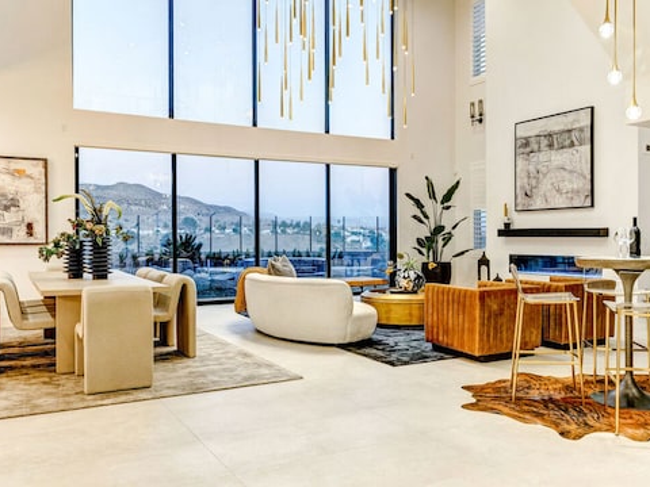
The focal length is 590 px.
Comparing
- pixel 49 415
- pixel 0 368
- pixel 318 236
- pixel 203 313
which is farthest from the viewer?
pixel 318 236

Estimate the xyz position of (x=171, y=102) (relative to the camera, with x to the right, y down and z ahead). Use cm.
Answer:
(-241, -223, 949)

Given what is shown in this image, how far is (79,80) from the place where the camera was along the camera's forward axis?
29.1ft

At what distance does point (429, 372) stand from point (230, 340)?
248 centimetres

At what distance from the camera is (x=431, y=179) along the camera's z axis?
37.6 feet

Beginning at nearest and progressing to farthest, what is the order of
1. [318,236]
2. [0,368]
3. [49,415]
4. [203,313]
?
[49,415]
[0,368]
[203,313]
[318,236]

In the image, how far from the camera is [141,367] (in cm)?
444

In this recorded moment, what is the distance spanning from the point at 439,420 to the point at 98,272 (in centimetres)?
349

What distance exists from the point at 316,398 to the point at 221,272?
6027 millimetres

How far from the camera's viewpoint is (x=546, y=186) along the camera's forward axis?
8972 millimetres

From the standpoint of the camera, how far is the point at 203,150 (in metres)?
9.61

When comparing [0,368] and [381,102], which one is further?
[381,102]

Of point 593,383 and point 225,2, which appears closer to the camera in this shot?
point 593,383

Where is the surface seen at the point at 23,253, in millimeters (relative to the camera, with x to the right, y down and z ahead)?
(-4160, 140, 8432)

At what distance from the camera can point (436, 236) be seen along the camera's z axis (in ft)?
36.4

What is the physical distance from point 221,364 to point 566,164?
6.11 m

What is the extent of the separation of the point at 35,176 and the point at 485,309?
654 centimetres

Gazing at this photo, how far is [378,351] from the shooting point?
572 centimetres

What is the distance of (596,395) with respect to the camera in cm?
406

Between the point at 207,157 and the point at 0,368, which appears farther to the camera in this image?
the point at 207,157

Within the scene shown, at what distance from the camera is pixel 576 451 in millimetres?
3070

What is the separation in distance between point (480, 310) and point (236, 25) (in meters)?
7.13

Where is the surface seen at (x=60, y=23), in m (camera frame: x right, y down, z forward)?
(-3.75, -3.12, 8.61)
